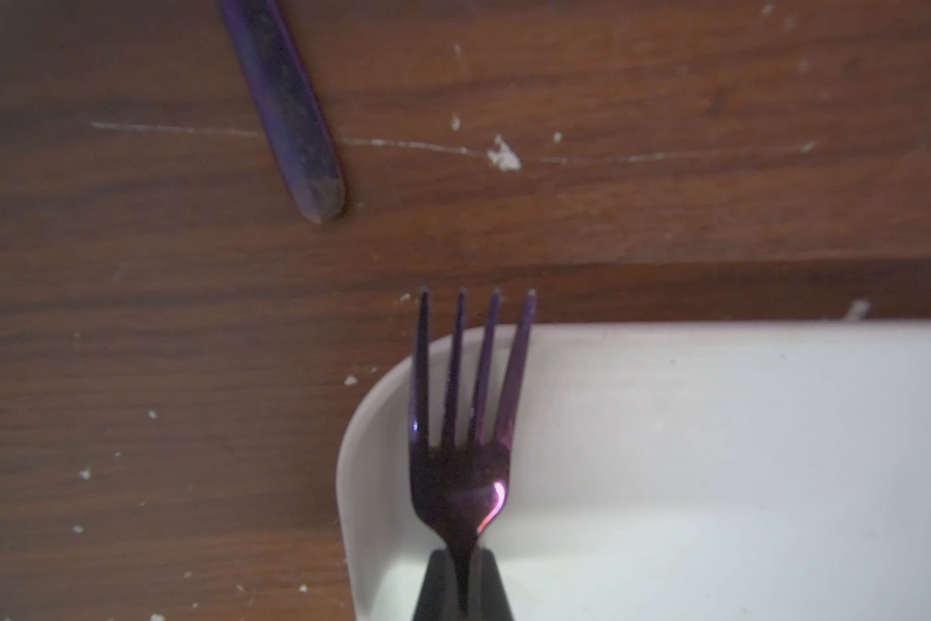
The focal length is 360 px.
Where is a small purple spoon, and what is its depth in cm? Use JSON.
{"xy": [273, 70], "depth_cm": 6.7}
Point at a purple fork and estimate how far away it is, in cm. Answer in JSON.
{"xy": [456, 475], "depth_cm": 8.1}
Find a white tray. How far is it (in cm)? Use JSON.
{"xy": [744, 491], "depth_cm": 9.1}
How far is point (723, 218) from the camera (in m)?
0.078
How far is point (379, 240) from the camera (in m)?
0.077
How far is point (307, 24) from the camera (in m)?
0.066
